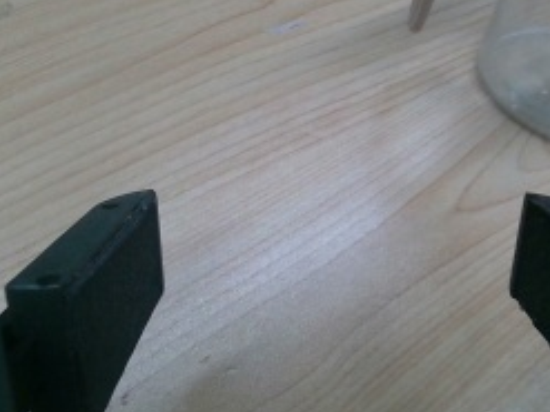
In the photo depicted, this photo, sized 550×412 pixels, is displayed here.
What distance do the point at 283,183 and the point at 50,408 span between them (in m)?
0.10

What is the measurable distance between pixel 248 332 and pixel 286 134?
0.07 meters

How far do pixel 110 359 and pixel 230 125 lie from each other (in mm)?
110

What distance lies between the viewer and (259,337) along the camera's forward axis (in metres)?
0.13

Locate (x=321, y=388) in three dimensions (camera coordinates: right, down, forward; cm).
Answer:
(1.2, 4.5, 11.9)

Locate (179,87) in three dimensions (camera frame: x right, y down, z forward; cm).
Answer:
(-3.6, -4.4, 18.1)

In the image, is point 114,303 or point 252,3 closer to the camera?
point 114,303

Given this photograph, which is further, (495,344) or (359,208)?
(359,208)

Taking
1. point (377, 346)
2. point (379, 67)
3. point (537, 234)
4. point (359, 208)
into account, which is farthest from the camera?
point (379, 67)

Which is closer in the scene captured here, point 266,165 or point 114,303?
point 114,303

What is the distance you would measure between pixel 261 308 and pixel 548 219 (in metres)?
0.07

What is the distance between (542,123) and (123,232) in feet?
0.49

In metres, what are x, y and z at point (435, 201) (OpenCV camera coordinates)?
(0.051, -0.001, 0.152)

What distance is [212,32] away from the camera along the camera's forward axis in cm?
20.2

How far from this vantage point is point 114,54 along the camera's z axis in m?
0.19

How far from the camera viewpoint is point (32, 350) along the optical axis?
64 millimetres

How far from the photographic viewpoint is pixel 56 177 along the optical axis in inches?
6.16

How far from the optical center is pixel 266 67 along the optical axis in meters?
0.19

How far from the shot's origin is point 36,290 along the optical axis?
0.206 ft

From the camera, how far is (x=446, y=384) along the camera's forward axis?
120mm

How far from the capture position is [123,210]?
8.6cm

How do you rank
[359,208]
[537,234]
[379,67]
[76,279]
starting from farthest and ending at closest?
1. [379,67]
2. [359,208]
3. [537,234]
4. [76,279]

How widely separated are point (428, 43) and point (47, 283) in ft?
0.60
